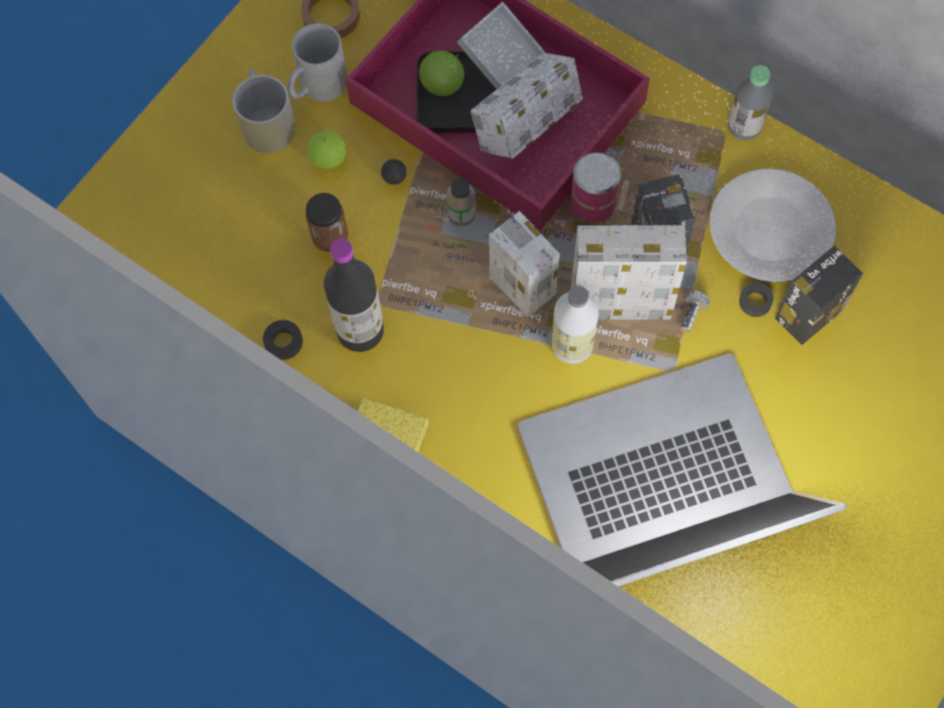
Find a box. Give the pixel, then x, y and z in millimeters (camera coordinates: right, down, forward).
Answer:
(523, 264), at (76, -134, 2205)

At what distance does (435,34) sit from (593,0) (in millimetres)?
461

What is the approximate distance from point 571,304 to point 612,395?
7.92 inches

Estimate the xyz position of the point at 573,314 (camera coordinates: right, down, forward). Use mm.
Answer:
(150, -58, 2169)

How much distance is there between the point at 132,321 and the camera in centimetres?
193.6

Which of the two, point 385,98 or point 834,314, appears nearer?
point 834,314

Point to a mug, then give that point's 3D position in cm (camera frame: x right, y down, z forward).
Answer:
[318,76], at (-25.2, -45.6, 242.1)

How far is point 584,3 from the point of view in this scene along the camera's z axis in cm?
288.8

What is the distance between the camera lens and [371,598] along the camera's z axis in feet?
9.00

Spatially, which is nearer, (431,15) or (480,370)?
(480,370)

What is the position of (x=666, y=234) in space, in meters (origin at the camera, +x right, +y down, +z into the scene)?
(0.285, -0.174, 2.154)

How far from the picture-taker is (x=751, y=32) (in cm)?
263.3

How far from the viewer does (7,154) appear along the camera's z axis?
326.2cm

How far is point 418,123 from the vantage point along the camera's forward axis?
239.0cm

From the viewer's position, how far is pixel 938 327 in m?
2.33

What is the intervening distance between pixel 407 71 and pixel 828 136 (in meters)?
0.81

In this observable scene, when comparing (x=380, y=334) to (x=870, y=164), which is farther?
(x=870, y=164)

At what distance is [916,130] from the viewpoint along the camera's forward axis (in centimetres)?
257.2

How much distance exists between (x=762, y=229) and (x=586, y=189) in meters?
0.31
